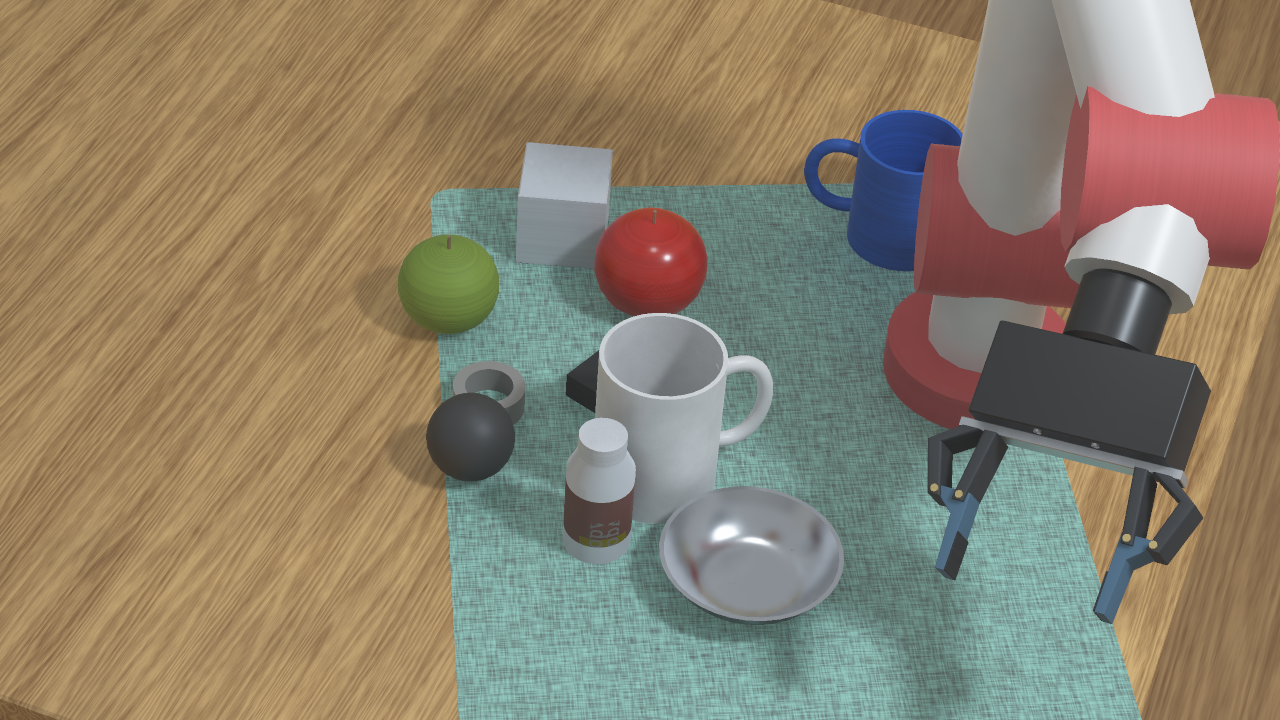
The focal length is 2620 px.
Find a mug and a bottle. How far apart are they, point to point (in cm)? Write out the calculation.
Mug: pixel (884, 182), depth ~ 182.2 cm
Bottle: pixel (599, 493), depth ~ 159.6 cm
Difference in the image plane ~ 28.2 cm
Depth difference = 182.2 - 159.6 = 22.6 cm
Straight-line distance = sqrt(difference in the image plane**2 + depth difference**2) = sqrt(28.2**2 + 22.6**2) = 36.1 cm
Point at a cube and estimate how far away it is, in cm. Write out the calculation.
Pixel: (562, 204)
Opposite edges: (558, 265), (568, 146)
Apparent size = sqrt((568 - 558)**2 + (265 - 146)**2) = 119 px
Actual size ~ 8.4 cm
Distance from the camera = focal length * actual size / apparent size = 2620 * 8.4 / 119 = 184.9 cm
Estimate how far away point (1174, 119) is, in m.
1.45
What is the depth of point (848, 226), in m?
1.89
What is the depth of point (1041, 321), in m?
1.74
